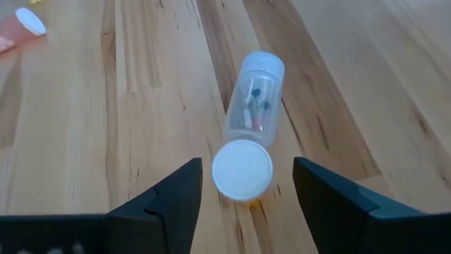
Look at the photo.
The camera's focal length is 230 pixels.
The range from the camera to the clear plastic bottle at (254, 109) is 15.2 cm.
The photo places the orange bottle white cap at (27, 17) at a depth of 23.1 cm.
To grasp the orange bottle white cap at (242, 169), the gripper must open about 2.5 cm.
